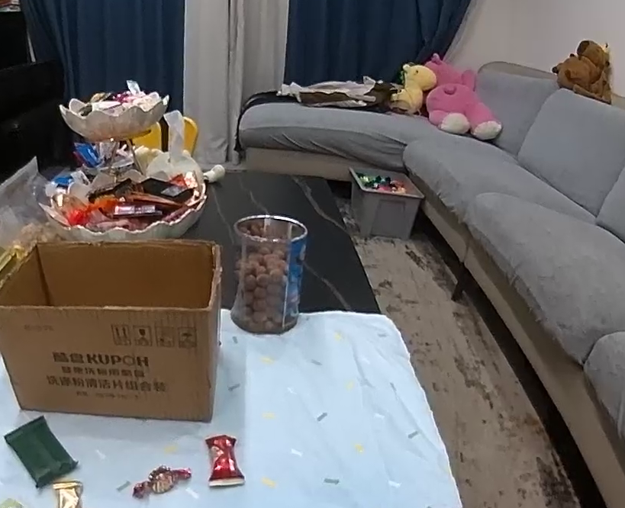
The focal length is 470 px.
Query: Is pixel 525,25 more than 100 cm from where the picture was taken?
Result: yes
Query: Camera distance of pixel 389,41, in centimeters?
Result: 271.7 cm
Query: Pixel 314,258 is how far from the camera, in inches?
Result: 34.7 in
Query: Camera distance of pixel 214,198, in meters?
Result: 1.105 m
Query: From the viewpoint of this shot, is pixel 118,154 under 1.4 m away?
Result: yes
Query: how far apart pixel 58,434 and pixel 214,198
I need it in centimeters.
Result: 74.9 cm
